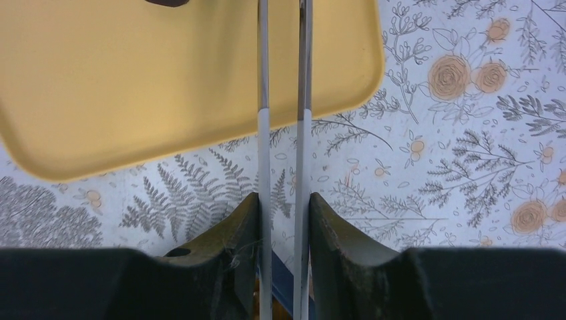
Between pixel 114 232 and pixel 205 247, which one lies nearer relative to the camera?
pixel 205 247

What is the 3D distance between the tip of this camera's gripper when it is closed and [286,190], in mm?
121

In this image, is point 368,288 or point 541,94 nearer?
point 368,288

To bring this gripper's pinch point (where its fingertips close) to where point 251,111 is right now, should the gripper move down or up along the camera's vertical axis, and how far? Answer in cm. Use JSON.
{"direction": "up", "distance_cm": 6.3}

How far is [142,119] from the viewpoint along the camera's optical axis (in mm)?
238

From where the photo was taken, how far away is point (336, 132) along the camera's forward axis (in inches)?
10.20

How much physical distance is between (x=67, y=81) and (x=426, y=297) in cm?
28.1

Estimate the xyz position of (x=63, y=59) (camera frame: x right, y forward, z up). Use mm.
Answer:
(-171, 220, 80)

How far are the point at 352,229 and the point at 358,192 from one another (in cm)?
19.0

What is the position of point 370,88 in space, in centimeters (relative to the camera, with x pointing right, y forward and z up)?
(7.1, 24.2, 6.3)

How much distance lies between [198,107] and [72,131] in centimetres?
10.5

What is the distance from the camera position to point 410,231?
0.296m

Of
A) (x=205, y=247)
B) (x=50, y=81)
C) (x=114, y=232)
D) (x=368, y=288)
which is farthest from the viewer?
(x=114, y=232)

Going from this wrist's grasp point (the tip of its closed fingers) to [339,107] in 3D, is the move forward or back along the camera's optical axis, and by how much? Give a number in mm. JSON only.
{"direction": "forward", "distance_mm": 96}

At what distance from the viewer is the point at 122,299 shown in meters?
0.030

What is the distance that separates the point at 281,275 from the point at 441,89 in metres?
0.223

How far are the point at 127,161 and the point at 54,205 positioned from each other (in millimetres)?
83

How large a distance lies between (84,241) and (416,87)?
0.333m

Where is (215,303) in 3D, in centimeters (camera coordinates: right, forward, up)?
(-1.4, 5.6, -2.8)

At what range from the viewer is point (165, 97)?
235mm

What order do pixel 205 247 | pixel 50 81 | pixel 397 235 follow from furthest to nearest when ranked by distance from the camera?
pixel 397 235, pixel 50 81, pixel 205 247

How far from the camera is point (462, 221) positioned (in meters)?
0.298

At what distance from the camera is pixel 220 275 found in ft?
0.184

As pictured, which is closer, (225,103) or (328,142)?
(225,103)

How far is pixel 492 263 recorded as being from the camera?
0.032 metres

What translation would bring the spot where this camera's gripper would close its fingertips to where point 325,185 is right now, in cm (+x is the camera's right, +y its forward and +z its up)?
(3.8, 12.3, -0.2)

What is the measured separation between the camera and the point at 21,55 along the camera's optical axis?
0.217 metres
